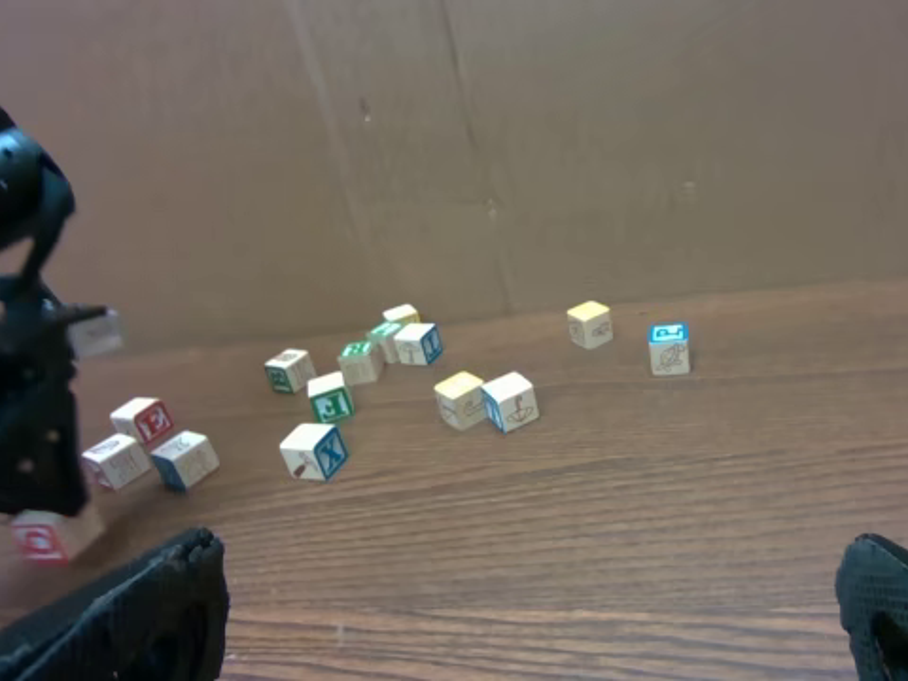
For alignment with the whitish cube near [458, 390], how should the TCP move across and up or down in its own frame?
Left by 6.9 cm / down by 15.9 cm.
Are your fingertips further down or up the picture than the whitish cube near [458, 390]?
Down.
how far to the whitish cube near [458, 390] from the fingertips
37.7 cm.
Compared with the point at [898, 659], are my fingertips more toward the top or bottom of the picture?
Top.
